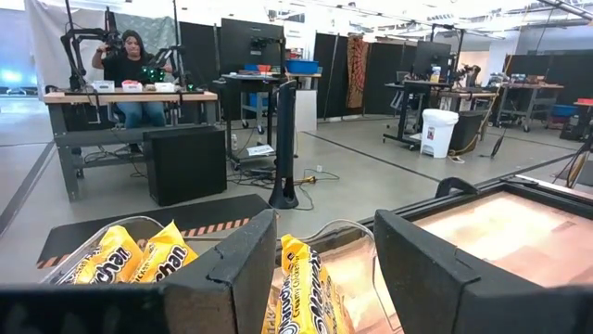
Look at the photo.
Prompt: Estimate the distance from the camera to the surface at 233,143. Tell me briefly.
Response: The surface at 233,143 is at a depth of 3.73 m.

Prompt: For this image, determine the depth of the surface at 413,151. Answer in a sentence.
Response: Measured from the camera, the surface at 413,151 is 4.29 m away.

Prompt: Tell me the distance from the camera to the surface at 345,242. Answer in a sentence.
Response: Looking through the camera, the surface at 345,242 is about 0.46 m away.

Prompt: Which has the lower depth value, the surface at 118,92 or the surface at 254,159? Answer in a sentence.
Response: From the camera's viewpoint, the closer of the surface at 118,92 and the surface at 254,159 is the surface at 118,92.

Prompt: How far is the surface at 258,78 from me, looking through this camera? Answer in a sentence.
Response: From where the picture was taken, the surface at 258,78 is about 2.48 m away.

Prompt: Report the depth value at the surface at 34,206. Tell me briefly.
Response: The surface at 34,206 sits 2.33 m from the camera.

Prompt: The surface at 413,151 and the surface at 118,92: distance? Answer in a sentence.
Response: Going straight from the surface at 413,151 to the surface at 118,92 covers 3.65 m.

